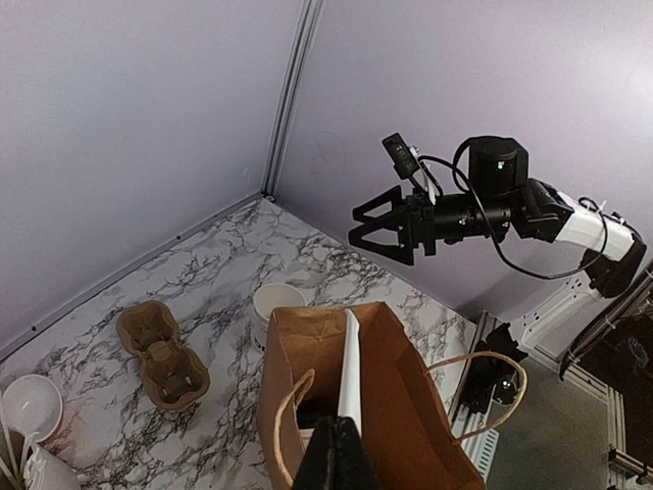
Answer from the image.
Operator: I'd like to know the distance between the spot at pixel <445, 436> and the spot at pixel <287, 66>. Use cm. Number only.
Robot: 86.8
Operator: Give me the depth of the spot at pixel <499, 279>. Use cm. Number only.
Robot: 80.7
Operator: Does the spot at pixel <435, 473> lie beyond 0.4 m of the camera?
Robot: No.
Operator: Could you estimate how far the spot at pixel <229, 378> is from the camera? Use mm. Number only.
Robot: 558
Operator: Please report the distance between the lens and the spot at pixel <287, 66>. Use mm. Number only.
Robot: 805
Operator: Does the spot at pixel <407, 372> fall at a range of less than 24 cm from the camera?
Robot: No.
